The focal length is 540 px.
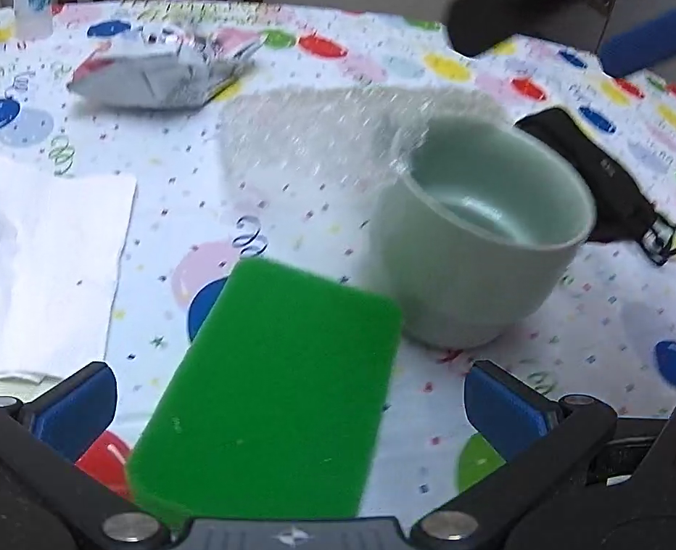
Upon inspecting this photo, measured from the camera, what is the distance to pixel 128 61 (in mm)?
282

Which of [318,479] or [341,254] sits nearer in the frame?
[318,479]

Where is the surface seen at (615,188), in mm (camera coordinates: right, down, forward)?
(190, -55, 332)

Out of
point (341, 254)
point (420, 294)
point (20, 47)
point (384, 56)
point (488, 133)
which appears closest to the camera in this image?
point (420, 294)

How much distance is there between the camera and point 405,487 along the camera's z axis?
19.2cm

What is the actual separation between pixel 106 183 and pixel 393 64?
0.905ft

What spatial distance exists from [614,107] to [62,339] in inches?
20.94

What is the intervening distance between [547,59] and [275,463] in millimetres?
542

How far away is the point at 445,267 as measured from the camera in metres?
0.197

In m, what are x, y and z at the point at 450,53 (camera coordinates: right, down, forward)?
(0.110, -0.210, 0.483)

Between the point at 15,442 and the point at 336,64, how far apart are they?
0.398 metres

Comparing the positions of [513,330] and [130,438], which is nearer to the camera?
[130,438]

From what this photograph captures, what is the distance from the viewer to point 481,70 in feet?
1.547

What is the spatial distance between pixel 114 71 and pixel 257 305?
0.187 meters

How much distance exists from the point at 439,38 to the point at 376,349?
1.365ft

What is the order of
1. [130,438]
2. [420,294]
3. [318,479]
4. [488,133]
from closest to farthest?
[318,479] < [130,438] < [420,294] < [488,133]

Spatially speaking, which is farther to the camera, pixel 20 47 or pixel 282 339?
pixel 20 47

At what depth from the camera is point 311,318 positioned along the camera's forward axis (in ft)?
0.658

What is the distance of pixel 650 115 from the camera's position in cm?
50.5

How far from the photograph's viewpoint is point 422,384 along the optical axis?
22.5cm

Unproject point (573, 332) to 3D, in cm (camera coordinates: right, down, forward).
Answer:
(12.2, 3.1, 26.1)

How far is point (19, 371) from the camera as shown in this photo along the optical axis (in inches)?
7.27

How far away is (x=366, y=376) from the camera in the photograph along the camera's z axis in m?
0.188
